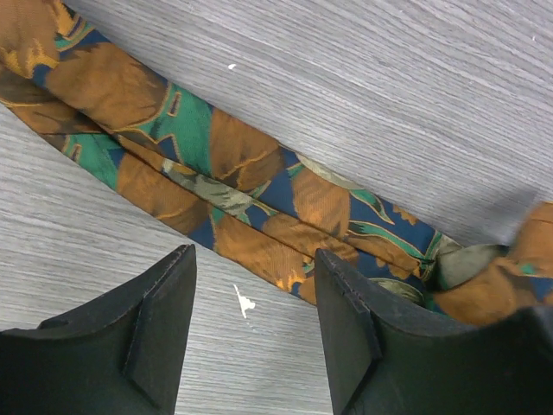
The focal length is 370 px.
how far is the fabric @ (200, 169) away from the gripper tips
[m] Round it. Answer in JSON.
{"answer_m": 0.06}
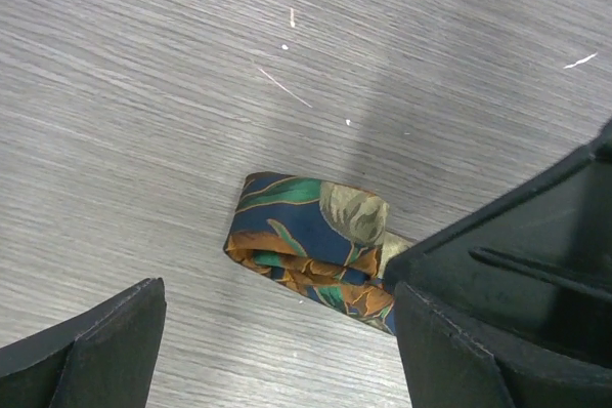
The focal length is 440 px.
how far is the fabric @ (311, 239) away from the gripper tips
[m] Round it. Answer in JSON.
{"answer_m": 0.06}
